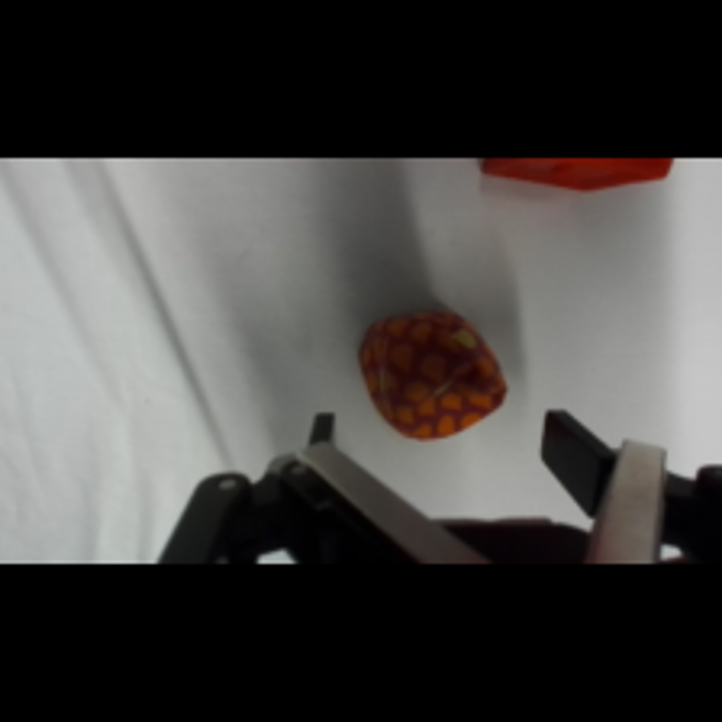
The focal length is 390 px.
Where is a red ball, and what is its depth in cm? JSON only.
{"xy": [430, 375], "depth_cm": 17.6}
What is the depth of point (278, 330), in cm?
21.1
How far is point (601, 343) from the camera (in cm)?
21.8
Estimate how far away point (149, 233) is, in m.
0.19
